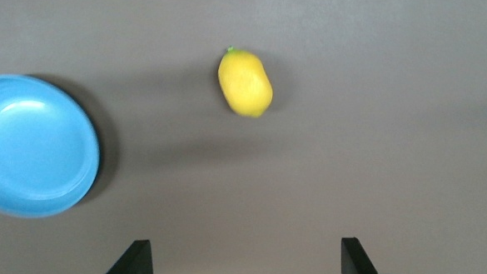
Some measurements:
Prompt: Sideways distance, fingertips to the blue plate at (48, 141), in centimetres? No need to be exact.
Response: left: 29 centimeters

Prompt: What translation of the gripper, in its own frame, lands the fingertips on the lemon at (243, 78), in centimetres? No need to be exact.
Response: left: 2 centimeters; up: 9 centimeters; forward: 24 centimeters

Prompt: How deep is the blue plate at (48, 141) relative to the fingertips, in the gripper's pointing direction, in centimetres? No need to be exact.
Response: 29 centimeters

